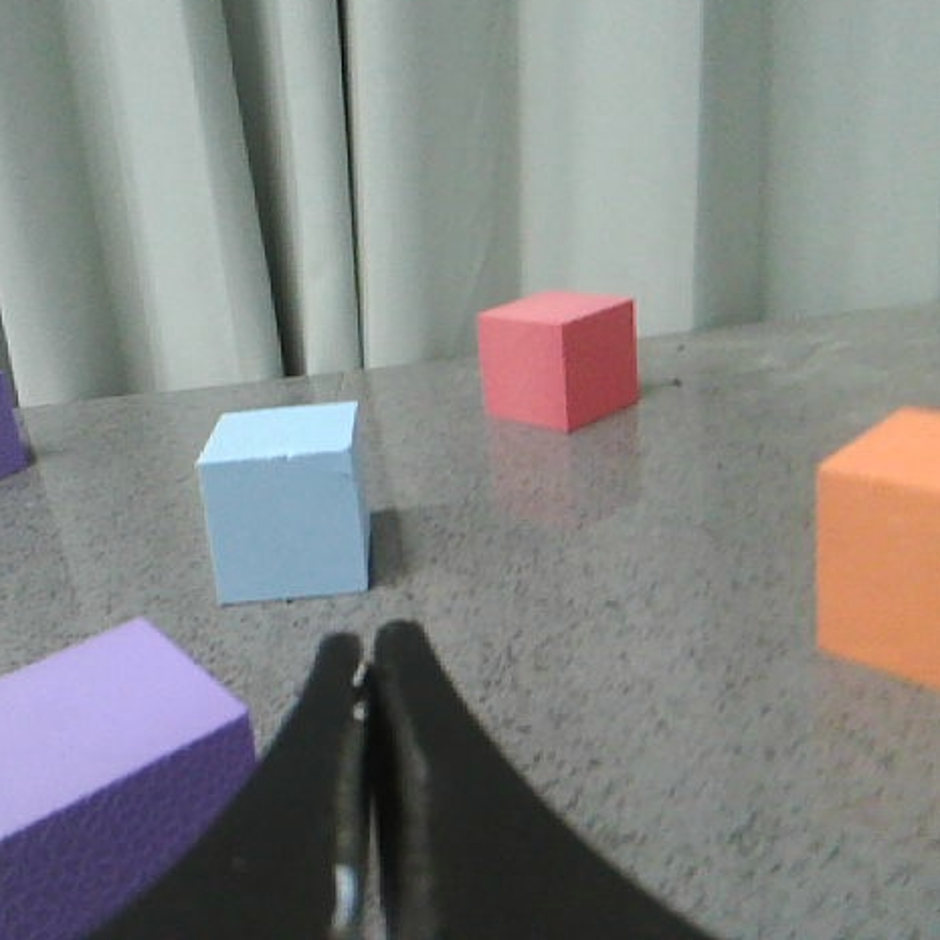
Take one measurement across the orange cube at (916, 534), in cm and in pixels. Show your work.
Real size ≈ 8.7 cm
Endpoints: (916, 409), (916, 680)
Apparent size = 680 - 409 = 271 px
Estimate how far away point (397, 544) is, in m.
0.43
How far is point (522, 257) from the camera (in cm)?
72.0
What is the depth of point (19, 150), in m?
0.68
